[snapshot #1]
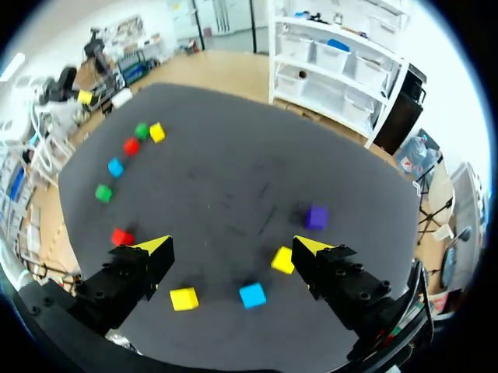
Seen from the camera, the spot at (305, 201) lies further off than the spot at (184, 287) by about 6 cm.
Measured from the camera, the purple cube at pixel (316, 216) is 23 cm away.
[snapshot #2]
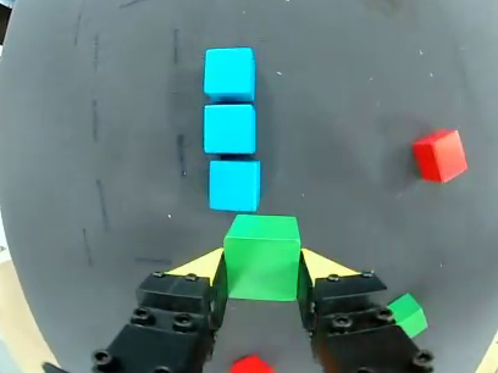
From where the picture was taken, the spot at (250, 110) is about 15 cm away.
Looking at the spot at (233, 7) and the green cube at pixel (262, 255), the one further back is the spot at (233, 7).
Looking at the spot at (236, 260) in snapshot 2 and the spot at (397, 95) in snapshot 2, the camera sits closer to the spot at (236, 260) in snapshot 2.
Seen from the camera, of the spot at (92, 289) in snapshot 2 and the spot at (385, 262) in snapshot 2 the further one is the spot at (92, 289) in snapshot 2.
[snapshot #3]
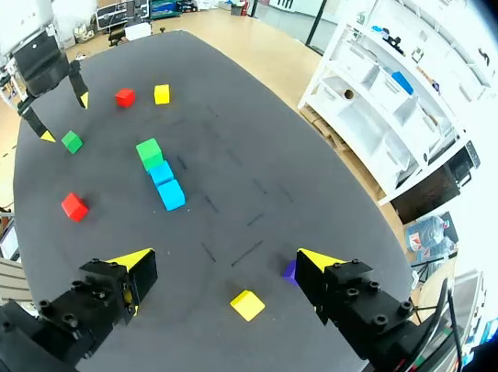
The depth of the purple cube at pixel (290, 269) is 26 cm.
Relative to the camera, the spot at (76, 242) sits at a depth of 20 cm.
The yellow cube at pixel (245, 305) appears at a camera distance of 21 cm.
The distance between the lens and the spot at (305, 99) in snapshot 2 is 17 cm.
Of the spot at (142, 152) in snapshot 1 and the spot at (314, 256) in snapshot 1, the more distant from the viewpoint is the spot at (142, 152) in snapshot 1.
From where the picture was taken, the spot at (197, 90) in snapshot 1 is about 52 cm away.
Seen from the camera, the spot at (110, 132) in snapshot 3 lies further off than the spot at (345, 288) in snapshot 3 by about 23 cm.
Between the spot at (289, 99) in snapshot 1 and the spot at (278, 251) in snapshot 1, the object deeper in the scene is the spot at (289, 99) in snapshot 1.
